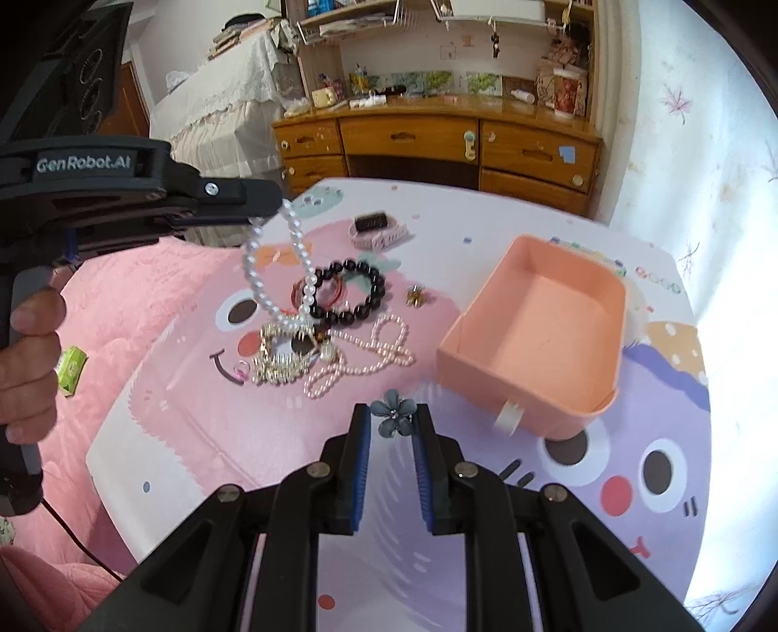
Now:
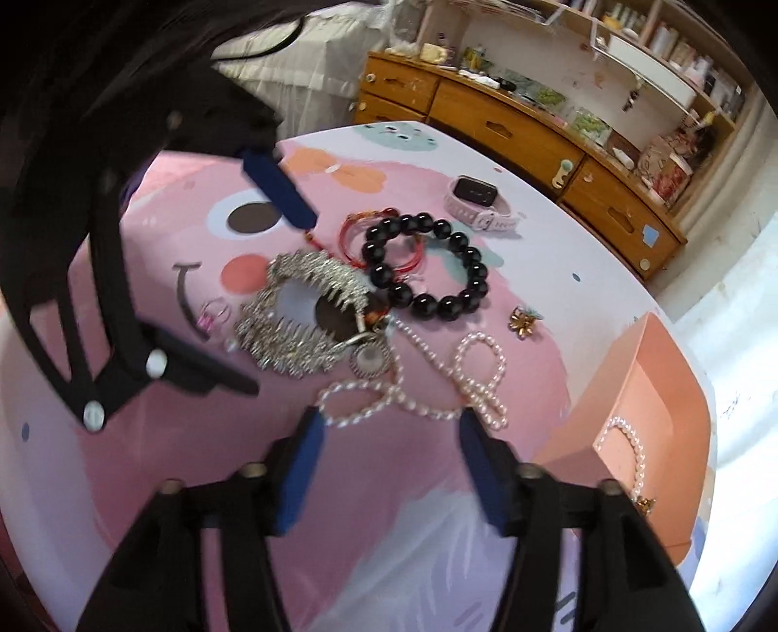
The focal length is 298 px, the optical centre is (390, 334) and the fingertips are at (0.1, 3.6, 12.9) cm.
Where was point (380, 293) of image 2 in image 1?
[321, 322]
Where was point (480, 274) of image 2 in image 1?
[378, 282]
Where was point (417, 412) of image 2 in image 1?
[356, 373]
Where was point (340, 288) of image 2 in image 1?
[297, 330]
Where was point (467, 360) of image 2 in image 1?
[381, 335]
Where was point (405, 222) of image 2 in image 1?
[323, 275]
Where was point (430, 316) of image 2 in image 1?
[352, 321]
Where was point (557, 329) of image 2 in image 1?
[450, 286]
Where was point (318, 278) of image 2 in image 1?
[285, 330]
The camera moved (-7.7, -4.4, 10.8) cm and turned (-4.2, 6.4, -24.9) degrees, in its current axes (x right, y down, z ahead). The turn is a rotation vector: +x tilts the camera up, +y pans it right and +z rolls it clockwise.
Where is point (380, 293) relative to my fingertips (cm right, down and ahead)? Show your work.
In image 1: (321, 322)
Lens distortion: small
Corrected for the turn = (321, 322) rotated by (4.2, -6.4, 24.9) degrees = (302, 263)
Parallax in x = 302 - 380 = -78 px
Pixels from centre = 302 - 390 = -88 px
Depth = (focal length * move right - pixels from centre * move ahead) / parallax = (298 * (-7.7) - (-88) * 10.8) / (-78) = (-2294.6 - (-950.4)) / (-78) = -1344.2 / (-78) = 17.2 cm
Right of the camera = (x - centre x) * depth / focal length = (380 - 390) * 17.2 / 298 = -0.6 cm
Down from the camera = (y - centre y) * depth / focal length = (293 - 334) * 17.2 / 298 = -2.4 cm
From the fingertips = (right, down, depth) - fingertips = (-0.6, -2.4, 17.2) - (0.1, 3.6, 12.9) = (-0.7, -6.0, 4.3) cm
Would the fingertips close on that exact spot? no
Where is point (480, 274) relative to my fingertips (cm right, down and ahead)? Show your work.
In image 1: (378, 282)
Lens distortion: small
Corrected for the turn = (378, 282) rotated by (4.2, -6.4, 24.9) degrees = (373, 252)
Parallax in x = 373 - 480 = -107 px
Pixels from centre = 373 - 390 = -17 px
Depth = (focal length * move right - pixels from centre * move ahead) / parallax = (298 * (-7.7) - (-17) * 10.8) / (-107) = (-2294.6 - (-183.6)) / (-107) = -2111 / (-107) = 19.7 cm
Right of the camera ≈ 6.3 cm
Down from the camera ≈ -4.2 cm
From the fingertips = (right, down, depth) - fingertips = (6.3, -4.2, 19.7) - (0.1, 3.6, 12.9) = (6.2, -7.8, 6.8) cm
Would the fingertips close on that exact spot? no
